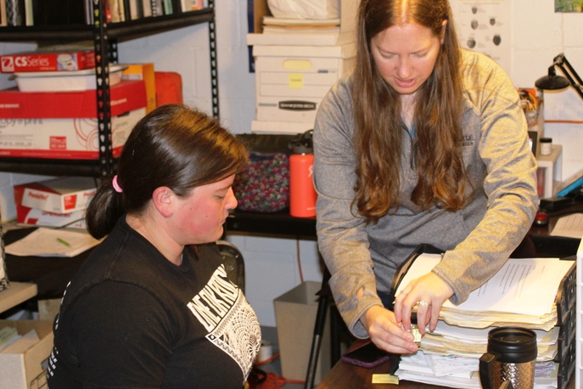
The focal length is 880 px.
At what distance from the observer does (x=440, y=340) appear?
63.8 inches

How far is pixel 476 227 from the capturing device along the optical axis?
1.80 m

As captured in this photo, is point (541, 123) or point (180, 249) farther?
point (541, 123)

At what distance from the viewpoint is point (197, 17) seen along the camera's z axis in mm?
3360

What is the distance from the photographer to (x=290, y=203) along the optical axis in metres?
2.88

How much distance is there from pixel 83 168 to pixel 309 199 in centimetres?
77

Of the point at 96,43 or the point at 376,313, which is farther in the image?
the point at 96,43

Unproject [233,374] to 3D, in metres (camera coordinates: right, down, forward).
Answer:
(-0.10, 0.30, 1.48)

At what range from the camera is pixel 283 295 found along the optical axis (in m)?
3.42

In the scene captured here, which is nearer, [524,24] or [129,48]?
[524,24]

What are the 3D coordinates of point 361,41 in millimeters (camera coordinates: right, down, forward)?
(147, -320, 1844)

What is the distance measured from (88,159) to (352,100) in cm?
133

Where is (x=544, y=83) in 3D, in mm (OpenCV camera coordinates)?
(804, -354, 2851)

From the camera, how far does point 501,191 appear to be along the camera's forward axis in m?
1.77

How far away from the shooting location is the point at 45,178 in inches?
133

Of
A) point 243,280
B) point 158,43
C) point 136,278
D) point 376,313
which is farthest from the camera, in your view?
point 158,43

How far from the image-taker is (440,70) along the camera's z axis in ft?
6.00

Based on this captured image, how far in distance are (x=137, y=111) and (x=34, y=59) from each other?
0.40 meters

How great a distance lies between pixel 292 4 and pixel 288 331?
1.19 m

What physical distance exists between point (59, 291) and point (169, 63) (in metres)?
1.33

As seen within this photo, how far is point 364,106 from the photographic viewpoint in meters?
1.86

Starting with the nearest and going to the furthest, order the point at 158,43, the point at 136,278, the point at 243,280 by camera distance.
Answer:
the point at 136,278
the point at 243,280
the point at 158,43

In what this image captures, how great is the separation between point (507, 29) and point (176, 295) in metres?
2.05
